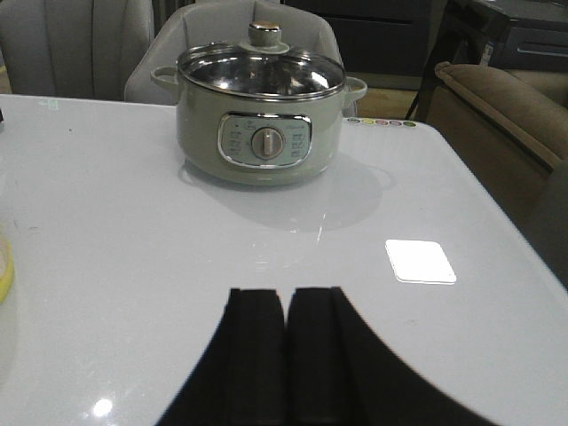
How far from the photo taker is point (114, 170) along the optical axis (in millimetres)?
627

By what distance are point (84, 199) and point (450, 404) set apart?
0.565 m

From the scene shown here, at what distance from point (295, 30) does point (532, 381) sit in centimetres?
79.1

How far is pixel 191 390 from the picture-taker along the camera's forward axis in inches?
3.06

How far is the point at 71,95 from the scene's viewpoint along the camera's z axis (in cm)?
147.0

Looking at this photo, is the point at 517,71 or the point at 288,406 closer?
the point at 288,406

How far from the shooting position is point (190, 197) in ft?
1.929

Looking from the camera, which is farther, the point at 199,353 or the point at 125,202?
the point at 125,202

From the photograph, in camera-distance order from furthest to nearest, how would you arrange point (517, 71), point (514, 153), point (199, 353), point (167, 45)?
point (517, 71), point (514, 153), point (167, 45), point (199, 353)

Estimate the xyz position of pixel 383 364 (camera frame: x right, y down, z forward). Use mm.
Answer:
(20, 31, 84)

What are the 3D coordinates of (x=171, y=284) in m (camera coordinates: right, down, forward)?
(-0.112, 0.084, 0.449)

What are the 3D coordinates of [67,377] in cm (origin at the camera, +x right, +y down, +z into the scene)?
(-17.3, 14.2, 35.7)

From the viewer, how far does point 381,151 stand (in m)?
0.759

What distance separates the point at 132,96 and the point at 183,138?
33.6cm

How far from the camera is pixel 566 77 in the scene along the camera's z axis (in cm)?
163.6

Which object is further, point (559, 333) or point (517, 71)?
point (517, 71)

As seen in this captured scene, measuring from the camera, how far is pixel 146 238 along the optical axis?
0.507m

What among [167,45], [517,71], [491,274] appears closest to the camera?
[491,274]

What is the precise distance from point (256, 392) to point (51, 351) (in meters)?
0.363

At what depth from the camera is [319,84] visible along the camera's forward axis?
58.1cm

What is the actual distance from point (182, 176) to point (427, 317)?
0.378 m

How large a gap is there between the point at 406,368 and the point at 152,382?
0.326 metres

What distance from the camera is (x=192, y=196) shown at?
590 millimetres
